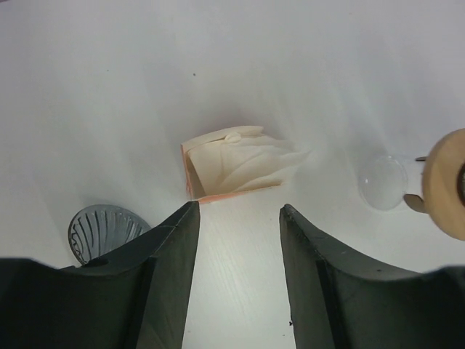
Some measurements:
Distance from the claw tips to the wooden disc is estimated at 24.5 cm.
